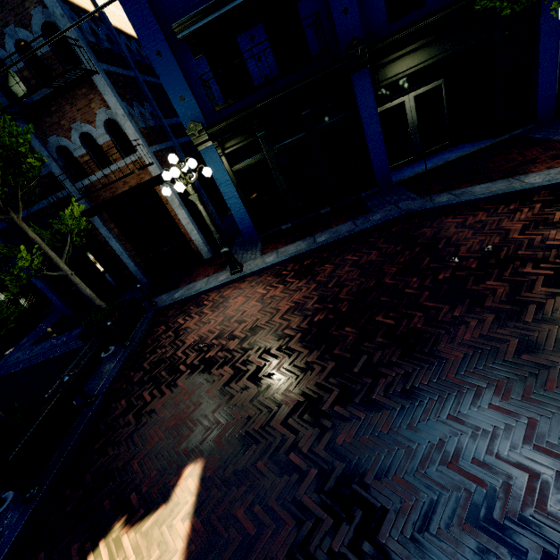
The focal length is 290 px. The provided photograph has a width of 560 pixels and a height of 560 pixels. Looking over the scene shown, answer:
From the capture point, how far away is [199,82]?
8492 mm

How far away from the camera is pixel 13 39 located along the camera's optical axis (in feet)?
26.3

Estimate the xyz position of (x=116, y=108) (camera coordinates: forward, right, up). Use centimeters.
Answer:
(877, -500, 523)

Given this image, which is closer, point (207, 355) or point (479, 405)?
point (479, 405)

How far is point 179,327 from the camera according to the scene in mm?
7909

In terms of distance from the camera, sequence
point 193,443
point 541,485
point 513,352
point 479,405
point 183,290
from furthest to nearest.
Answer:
point 183,290 → point 193,443 → point 513,352 → point 479,405 → point 541,485

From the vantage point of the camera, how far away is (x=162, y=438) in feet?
16.1

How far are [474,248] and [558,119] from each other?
6965 mm

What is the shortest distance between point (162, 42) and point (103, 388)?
9.10m

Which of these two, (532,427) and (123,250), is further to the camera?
(123,250)

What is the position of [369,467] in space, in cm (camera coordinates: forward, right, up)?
(329, 103, -217)

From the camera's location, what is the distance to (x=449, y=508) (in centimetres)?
274

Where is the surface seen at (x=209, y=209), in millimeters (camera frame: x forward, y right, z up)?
(13428, -3325, 3299)

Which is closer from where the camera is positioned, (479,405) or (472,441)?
(472,441)

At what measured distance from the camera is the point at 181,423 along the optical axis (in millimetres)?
4993

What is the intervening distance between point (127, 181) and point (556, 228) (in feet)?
38.4

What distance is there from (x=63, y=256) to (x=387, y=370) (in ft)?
27.0

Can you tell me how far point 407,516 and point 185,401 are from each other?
4017 mm

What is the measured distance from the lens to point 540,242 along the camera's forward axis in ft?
16.6

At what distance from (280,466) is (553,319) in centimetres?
416

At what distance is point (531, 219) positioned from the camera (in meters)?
5.67

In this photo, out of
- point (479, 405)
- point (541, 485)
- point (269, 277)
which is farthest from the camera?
point (269, 277)

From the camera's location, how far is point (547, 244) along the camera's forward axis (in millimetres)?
4972
